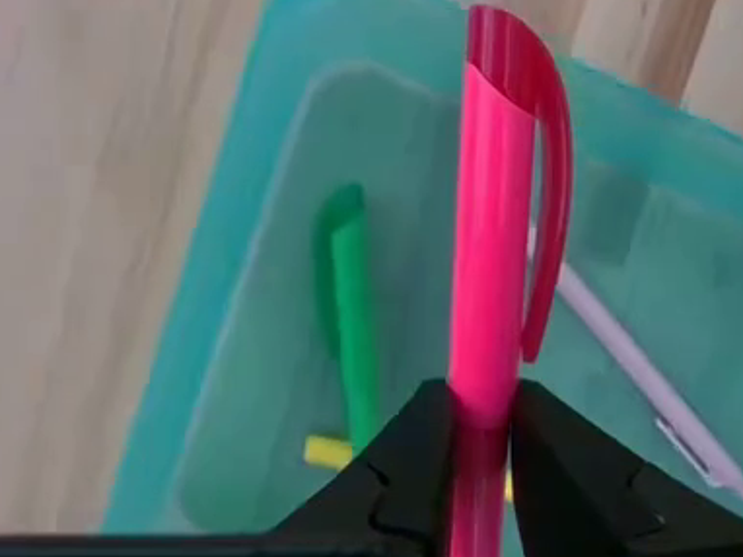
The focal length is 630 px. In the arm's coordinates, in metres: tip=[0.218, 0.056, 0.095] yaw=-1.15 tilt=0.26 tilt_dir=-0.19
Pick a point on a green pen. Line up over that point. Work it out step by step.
Green pen: at (351, 318)
Spot straight below the gripper: (418, 316)
Gap right in the picture ≈ -0.024 m
Gap up in the picture ≈ 0.001 m
Picture right, in the arm's axes = (cos(yaw), sin(yaw)) = (cos(-1.15), sin(-1.15)) = (0.408, -0.913)
Picture up, in the arm's axes = (-sin(yaw), cos(yaw)) = (0.913, 0.408)
Move = gap right × picture right + gap up × picture up = -0.024 × (0.408, -0.913) + 0.001 × (0.913, 0.408) = (-0.009, 0.022) m
Target = tip + move = (0.218, 0.056) + (-0.009, 0.022) = (0.209, 0.078) m
Distance to move = √((-0.009)² + 0.022²) = 0.024 m
Lined up already (within 0.02 m)? 0.024 ≥ 0.02, so no
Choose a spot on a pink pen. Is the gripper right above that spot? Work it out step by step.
Pink pen: at (489, 240)
Spot straight below the gripper: (418, 316)
Gap right in the picture ≈ -0.003 m
Gap up in the picture ≈ 0.030 m
Picture right, in the arm's axes = (cos(yaw), sin(yaw)) = (cos(-1.15), sin(-1.15)) = (0.408, -0.913)
Picture up, in the arm's axes = (-sin(yaw), cos(yaw)) = (0.913, 0.408)
Move = gap right × picture right + gap up × picture up = -0.003 × (0.408, -0.913) + 0.030 × (0.913, 0.408) = (0.026, 0.015) m
Target = tip + move = (0.218, 0.056) + (0.026, 0.015) = (0.244, 0.071) m
Distance to move = √(0.026² + 0.015²) = 0.030 m
Lined up (within 0.02 m)? 0.030 ≥ 0.02, so no
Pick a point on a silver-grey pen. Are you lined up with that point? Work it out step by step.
Silver-grey pen: at (635, 374)
Spot straight below the gripper: (418, 316)
Gap right in the picture ≈ 0.079 m
Gap up in the picture ≈ -0.024 m
Picture right, in the arm's axes = (cos(yaw), sin(yaw)) = (cos(-1.15), sin(-1.15)) = (0.408, -0.913)
Picture up, in the arm's axes = (-sin(yaw), cos(yaw)) = (0.913, 0.408)
Move = gap right × picture right + gap up × picture up = 0.079 × (0.408, -0.913) + (-0.024) × (0.913, 0.408) = (0.010, -0.082) m
Target = tip + move = (0.218, 0.056) + (0.010, -0.082) = (0.228, -0.026) m
Distance to move = √(0.010² + (-0.082)²) = 0.083 m
Lined up (within 0.02 m)? 0.083 ≥ 0.02, so no
